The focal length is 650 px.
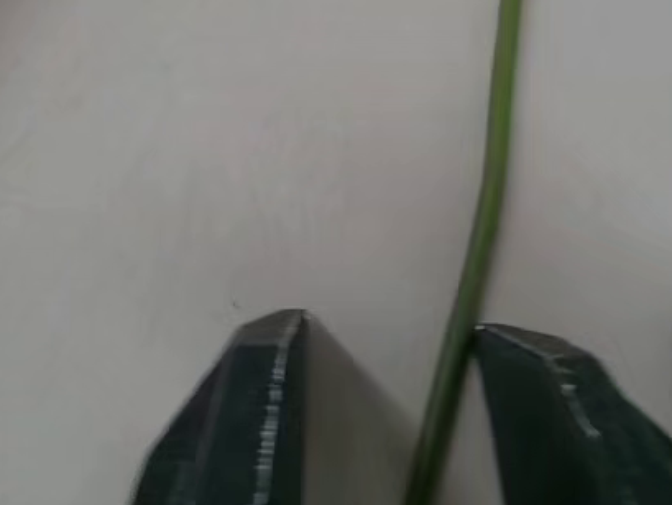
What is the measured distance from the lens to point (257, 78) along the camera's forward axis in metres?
0.126

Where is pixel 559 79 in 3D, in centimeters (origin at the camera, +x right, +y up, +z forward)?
(4.1, 3.2, 12.2)

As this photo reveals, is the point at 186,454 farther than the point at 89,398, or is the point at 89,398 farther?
the point at 89,398

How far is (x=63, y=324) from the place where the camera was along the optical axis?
0.360ft

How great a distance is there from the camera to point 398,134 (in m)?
0.119

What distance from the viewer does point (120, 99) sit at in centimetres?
12.6

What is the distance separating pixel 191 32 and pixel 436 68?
4.8 centimetres

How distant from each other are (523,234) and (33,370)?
0.085 m

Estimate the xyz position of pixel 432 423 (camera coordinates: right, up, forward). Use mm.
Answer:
(15, -26, 98)

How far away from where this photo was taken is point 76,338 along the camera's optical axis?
0.357 feet

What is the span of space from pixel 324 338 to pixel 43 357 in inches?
1.85

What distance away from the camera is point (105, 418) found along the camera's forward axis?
4.09 inches

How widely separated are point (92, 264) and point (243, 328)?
0.043m

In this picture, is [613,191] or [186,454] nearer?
[186,454]

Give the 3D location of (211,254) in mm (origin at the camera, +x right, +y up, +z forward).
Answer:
(-21, 0, 113)

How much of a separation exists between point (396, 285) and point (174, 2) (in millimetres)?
73

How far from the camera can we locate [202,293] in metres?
0.111

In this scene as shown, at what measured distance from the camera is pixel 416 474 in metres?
0.096

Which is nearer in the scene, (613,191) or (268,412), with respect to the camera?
(268,412)

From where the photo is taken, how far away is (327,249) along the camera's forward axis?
11.2 centimetres

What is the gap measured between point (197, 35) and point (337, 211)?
4.7cm
